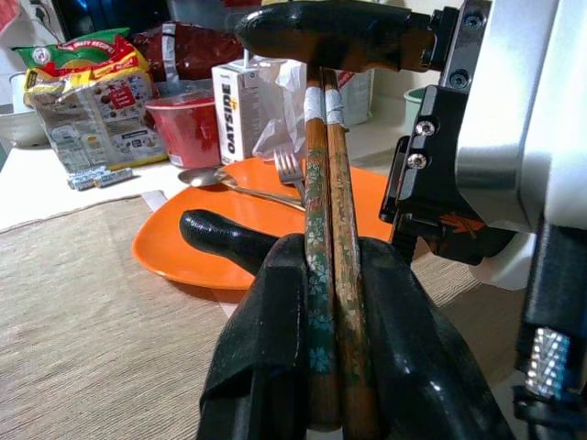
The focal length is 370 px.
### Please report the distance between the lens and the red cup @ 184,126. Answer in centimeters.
Somewhere near 45.9 centimeters.

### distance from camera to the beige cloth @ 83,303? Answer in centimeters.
Estimated at 26.0 centimeters.

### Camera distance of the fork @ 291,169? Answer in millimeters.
The camera is 416 millimeters from the fork @ 291,169.

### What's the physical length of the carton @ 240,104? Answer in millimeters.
I'd put the carton @ 240,104 at 110 millimeters.

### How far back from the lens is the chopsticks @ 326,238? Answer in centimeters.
I'd say 8.3 centimeters.

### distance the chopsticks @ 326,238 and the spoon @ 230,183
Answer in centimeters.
I get 32.5 centimeters.

